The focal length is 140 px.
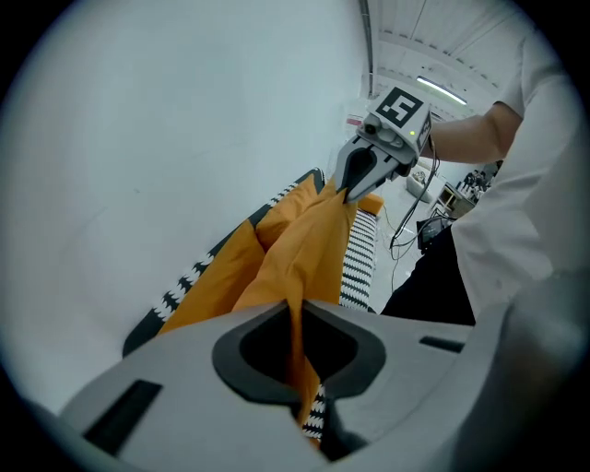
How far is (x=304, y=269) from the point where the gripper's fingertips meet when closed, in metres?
0.024

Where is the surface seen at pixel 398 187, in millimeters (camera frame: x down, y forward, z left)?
(-1132, 2842, -2589)

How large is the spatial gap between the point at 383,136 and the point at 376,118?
30mm

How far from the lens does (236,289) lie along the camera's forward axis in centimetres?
34.3

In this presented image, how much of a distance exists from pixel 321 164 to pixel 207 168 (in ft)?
4.214

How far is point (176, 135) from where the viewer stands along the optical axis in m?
0.215

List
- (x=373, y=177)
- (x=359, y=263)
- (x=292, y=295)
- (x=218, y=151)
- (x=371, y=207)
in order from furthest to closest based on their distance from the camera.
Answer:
(x=371, y=207) > (x=359, y=263) > (x=218, y=151) > (x=373, y=177) > (x=292, y=295)

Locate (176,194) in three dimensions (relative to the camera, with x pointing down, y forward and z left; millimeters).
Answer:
(-98, 279, 287)

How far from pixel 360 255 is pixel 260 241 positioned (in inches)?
27.11

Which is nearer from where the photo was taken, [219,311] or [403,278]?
[219,311]

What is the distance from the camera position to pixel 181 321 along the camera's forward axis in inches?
9.32

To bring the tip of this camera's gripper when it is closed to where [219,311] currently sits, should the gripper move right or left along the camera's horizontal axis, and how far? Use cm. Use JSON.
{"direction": "left", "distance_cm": 18.6}

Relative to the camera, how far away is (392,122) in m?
0.140

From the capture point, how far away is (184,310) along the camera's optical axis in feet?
0.836

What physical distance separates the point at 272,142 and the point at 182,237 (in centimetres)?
50.3

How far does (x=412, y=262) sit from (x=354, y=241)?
1.104m

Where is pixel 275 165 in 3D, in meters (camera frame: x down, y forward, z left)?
(-0.332, 0.634, 0.085)

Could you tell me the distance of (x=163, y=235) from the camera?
0.920 ft

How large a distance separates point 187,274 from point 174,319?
0.576 feet

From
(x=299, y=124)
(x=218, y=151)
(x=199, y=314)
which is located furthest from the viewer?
(x=299, y=124)

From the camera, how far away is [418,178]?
263.4 centimetres

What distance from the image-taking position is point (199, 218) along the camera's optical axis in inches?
14.72

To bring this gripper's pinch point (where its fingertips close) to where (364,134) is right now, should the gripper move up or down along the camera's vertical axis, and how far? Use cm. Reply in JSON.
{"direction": "up", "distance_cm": 21.6}

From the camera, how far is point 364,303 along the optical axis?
0.627m

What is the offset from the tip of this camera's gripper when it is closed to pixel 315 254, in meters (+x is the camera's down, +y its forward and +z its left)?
(-0.034, 0.013, -0.013)

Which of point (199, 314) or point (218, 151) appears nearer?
point (199, 314)

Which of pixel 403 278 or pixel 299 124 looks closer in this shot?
pixel 299 124
